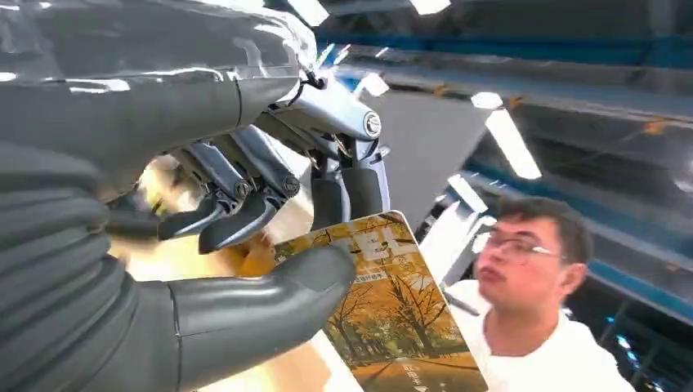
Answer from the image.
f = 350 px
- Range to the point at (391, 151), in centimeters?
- About 55.9 cm
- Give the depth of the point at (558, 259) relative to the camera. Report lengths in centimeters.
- About 52.5 cm
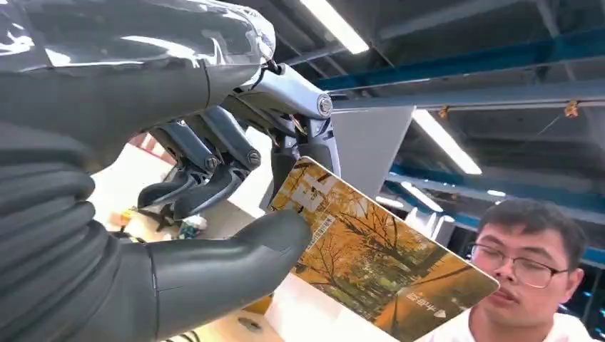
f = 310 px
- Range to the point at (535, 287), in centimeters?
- About 44.2 cm
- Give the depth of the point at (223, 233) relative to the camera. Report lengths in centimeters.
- About 109.1 cm
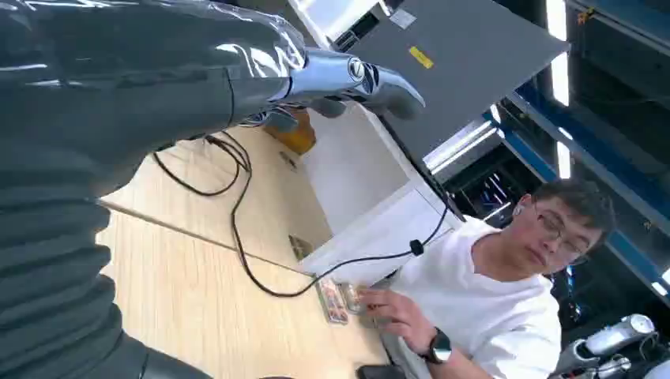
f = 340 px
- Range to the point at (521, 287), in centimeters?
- About 63.7 cm
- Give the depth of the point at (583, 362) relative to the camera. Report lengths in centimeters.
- About 149.8 cm
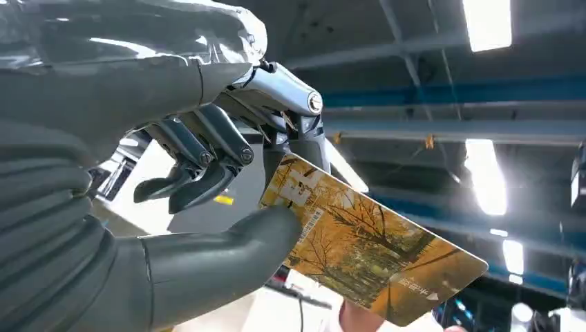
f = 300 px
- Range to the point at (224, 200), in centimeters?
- About 61.0 cm
